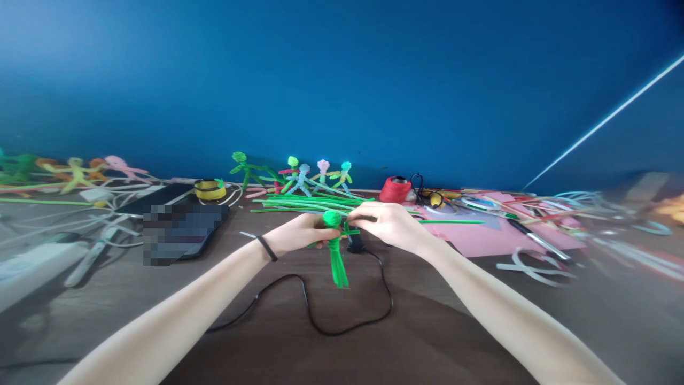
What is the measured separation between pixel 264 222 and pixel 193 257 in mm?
135

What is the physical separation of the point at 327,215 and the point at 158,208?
42.3 centimetres

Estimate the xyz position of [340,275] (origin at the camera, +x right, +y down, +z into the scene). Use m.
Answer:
(0.007, 0.153, 0.242)

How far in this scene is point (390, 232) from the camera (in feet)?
0.715

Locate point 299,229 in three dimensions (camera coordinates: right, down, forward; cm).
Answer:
(-4.7, 6.1, 21.9)

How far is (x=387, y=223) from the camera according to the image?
0.719 ft

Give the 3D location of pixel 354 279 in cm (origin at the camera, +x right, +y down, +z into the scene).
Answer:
(3.1, 18.3, 27.5)

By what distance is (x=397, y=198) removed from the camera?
45.0 cm

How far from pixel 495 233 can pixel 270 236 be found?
486 mm

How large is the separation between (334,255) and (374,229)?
3.16 inches

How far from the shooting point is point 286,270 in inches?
10.93

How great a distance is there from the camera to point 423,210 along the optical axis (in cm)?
45.8

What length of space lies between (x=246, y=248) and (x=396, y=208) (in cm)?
19.4

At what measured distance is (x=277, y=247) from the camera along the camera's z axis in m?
0.203

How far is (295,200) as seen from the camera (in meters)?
0.439

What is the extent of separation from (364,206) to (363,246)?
13.4 cm

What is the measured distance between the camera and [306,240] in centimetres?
21.3

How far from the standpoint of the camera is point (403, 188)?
17.10 inches
